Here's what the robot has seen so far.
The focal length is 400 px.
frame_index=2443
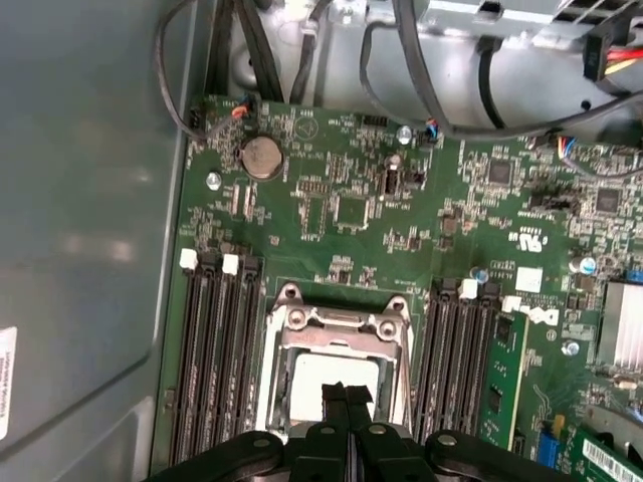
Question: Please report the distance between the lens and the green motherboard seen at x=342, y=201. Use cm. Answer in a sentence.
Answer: The green motherboard seen at x=342, y=201 sits about 20.5 centimeters away.

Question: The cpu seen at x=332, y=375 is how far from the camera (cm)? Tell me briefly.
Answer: Around 19.9 centimeters.

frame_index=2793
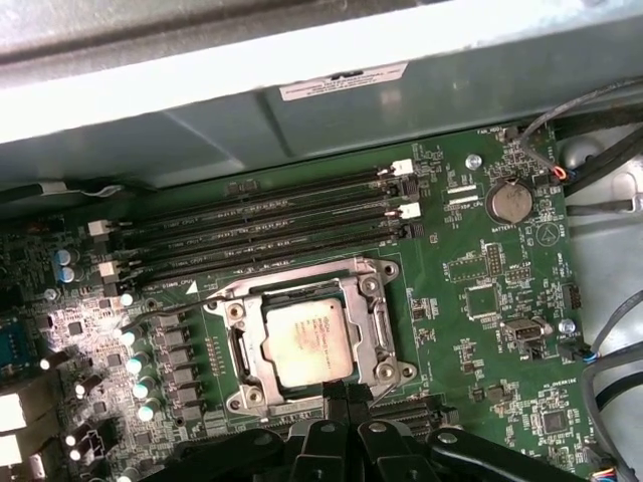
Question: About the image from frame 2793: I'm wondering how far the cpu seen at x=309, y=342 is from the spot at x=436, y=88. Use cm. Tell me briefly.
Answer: Around 13.4 centimeters.

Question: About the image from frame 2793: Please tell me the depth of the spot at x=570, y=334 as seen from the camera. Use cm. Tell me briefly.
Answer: Estimated at 21.0 centimeters.

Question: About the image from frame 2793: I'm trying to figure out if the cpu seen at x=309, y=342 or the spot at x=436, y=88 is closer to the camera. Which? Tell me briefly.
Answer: Closer: the spot at x=436, y=88

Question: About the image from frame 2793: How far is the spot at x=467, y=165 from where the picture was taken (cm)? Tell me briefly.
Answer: Close to 20.2 centimeters.

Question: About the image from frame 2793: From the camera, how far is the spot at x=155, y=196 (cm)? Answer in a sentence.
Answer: Its depth is about 20.3 centimeters.

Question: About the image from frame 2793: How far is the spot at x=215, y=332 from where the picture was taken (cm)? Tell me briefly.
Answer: Estimated at 20.9 centimeters.

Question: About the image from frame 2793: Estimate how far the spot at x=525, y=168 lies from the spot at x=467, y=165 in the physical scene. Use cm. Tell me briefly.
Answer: 3.1 centimeters

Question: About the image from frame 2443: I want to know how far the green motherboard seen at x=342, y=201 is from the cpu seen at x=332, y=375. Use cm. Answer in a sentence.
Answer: I get 8.8 centimeters.

